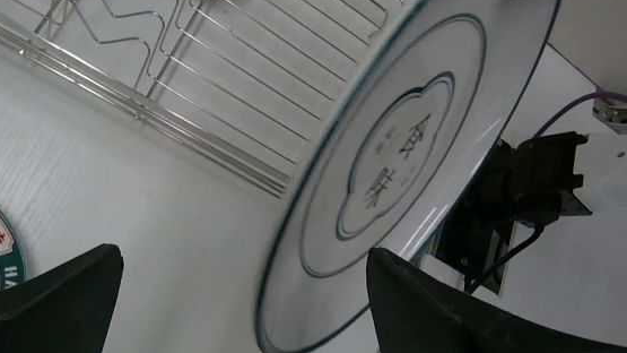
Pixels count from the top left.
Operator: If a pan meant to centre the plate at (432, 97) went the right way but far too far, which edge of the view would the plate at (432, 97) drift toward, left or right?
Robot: Left.
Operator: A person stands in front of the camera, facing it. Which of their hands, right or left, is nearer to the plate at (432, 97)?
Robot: Left.
